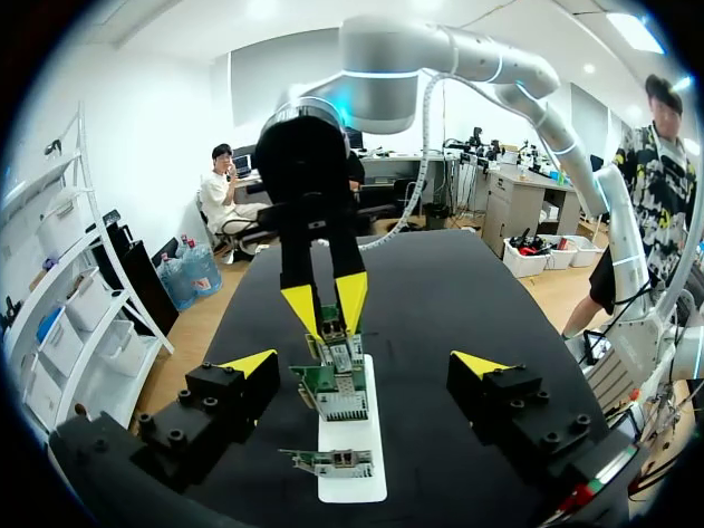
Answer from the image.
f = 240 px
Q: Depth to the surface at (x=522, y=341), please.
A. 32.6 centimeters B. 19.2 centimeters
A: A
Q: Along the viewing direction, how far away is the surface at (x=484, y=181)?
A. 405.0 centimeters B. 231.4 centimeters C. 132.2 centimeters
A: B
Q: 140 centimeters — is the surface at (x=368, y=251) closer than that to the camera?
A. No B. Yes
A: B
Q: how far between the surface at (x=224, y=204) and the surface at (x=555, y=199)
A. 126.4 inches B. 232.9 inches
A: A
